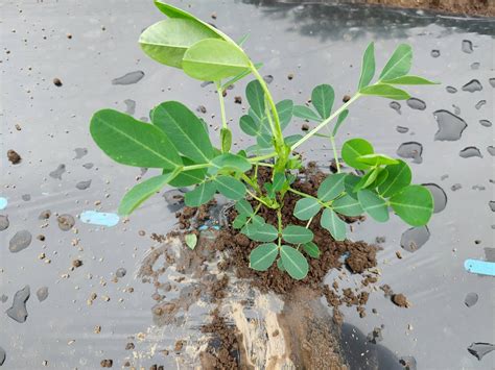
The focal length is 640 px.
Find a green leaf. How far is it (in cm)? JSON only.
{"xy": [133, 141], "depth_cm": 30.4}
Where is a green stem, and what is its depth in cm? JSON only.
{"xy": [326, 121], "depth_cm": 38.6}
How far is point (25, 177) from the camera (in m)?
0.49
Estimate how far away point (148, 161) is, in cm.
31.2
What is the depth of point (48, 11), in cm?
56.9
